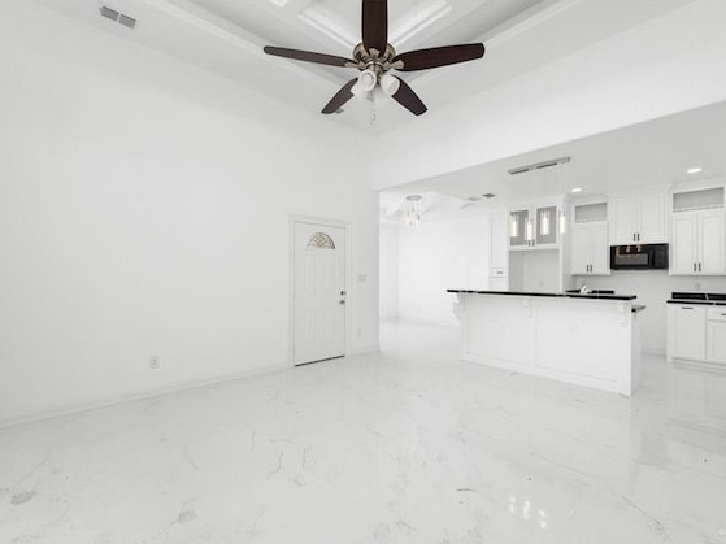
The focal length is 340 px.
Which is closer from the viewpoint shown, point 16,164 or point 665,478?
point 665,478

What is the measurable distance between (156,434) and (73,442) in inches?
21.3

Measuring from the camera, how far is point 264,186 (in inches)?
170

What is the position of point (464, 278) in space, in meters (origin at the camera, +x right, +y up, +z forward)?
(2.44, -0.15, 8.08)

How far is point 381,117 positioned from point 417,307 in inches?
219

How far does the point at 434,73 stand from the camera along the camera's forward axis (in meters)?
3.64

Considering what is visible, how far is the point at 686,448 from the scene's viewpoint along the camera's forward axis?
2.28m

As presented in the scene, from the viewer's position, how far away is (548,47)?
313 cm

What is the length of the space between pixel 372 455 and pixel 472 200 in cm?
508

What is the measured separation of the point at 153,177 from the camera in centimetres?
355

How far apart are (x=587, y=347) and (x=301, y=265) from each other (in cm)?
355

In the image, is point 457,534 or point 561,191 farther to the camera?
point 561,191

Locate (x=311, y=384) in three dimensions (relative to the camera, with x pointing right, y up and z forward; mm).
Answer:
(-561, -1245, 3815)

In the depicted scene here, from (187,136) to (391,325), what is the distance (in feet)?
19.7

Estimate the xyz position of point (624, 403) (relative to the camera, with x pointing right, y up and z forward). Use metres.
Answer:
(2.48, -1.24, 3.14)

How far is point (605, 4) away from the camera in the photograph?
2.61 meters

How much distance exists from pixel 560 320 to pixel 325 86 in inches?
152

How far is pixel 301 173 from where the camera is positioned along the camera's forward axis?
15.3 ft

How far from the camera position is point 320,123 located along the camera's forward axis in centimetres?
482

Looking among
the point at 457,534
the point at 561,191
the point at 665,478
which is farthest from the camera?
the point at 561,191

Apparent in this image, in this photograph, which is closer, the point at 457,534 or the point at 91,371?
the point at 457,534

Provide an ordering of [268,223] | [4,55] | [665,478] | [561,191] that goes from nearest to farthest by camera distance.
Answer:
[665,478]
[4,55]
[268,223]
[561,191]

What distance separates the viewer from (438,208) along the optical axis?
27.5 feet
